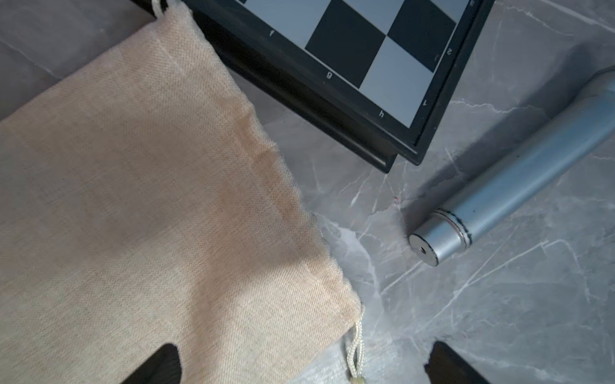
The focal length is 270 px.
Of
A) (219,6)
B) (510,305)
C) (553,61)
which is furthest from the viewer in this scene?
(553,61)

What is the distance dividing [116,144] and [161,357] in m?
0.12

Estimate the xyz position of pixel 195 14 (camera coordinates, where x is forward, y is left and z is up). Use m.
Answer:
(0.144, 0.058, 0.085)

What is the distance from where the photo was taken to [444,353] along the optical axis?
0.09 meters

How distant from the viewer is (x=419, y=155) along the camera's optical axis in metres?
0.16

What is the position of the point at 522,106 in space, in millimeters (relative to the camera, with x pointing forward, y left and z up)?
(231, -179, 66)

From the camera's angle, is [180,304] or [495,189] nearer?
[180,304]

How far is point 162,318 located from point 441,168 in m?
0.21

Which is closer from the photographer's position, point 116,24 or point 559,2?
point 116,24

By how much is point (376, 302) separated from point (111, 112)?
0.650 ft

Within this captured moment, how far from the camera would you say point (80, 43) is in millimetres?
157

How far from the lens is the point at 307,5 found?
150mm

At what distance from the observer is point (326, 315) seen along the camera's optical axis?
0.17 metres

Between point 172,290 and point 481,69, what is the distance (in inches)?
10.68

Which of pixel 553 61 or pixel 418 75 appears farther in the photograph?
pixel 553 61

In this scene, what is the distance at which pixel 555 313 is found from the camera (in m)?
0.23

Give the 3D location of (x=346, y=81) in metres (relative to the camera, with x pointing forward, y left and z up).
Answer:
(0.153, -0.021, 0.057)

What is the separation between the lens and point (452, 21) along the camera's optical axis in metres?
0.17

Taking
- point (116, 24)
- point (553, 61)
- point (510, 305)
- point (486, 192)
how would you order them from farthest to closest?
point (553, 61) > point (510, 305) > point (486, 192) > point (116, 24)

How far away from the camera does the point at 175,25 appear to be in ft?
0.41

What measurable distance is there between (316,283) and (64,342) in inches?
5.57

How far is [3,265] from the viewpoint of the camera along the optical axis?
14.0 centimetres

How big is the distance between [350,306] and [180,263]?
10.6cm
